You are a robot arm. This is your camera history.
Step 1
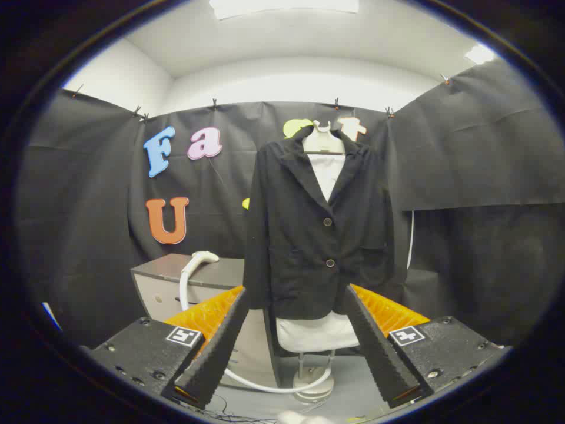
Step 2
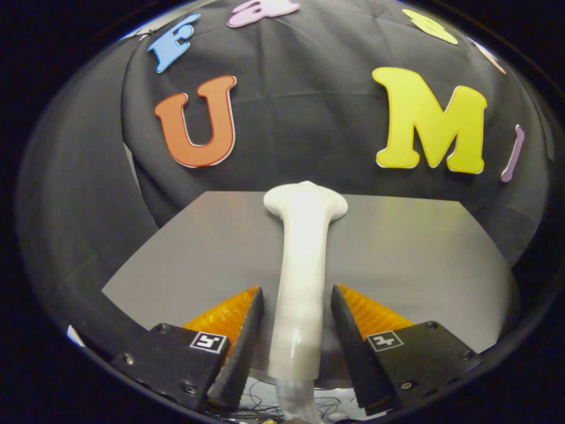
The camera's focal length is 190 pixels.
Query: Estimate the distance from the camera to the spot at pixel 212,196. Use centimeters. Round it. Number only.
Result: 36
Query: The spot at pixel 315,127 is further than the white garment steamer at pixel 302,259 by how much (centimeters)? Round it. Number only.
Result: 22
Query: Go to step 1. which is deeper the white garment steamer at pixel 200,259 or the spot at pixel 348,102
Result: spot at pixel 348,102
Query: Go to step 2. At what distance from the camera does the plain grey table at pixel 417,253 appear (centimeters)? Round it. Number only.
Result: 16
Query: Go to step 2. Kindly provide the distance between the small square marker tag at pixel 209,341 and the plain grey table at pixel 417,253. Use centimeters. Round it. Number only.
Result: 20
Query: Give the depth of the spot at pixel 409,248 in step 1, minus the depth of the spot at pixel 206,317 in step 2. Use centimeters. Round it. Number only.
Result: 85
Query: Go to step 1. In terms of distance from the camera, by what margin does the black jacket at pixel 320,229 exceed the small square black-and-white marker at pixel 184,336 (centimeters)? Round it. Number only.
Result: 43
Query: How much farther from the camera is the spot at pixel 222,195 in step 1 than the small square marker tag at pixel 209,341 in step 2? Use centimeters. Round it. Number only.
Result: 88
